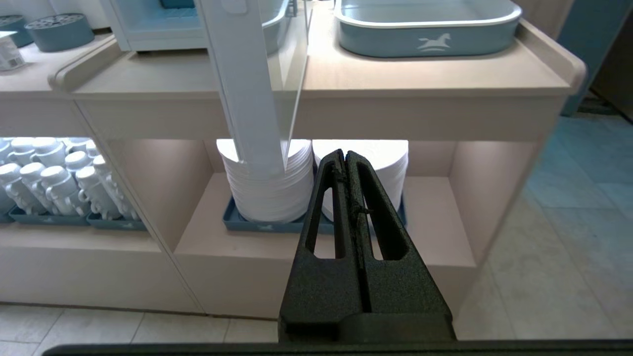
The surface at x=245, y=246 — depth?
a) 775.6cm
b) 90.0cm
c) 184.5cm
d) 378.3cm
b) 90.0cm
distance from camera to the surface at x=353, y=117?
a) 25.1cm
b) 115.7cm
c) 53.9cm
d) 248.2cm
c) 53.9cm
What's the camera's distance to the surface at x=511, y=34?
a) 127.4cm
b) 26.5cm
c) 12.1cm
d) 58.1cm
d) 58.1cm
What's the camera's distance to the surface at x=113, y=144?
a) 66.4cm
b) 30.9cm
c) 142.5cm
a) 66.4cm
How much farther away does the surface at x=492, y=180 sit than the surface at x=36, y=119?
a) 8.3cm
b) 20.9cm
c) 13.1cm
c) 13.1cm
Measure the straight-line distance from the surface at x=511, y=34 to the surface at x=245, y=246.
a) 22.6cm
b) 42.0cm
c) 78.2cm
c) 78.2cm
Guess how far the surface at x=555, y=331 is from the lens.
a) 236.9cm
b) 110.0cm
c) 347.6cm
d) 161.4cm
b) 110.0cm
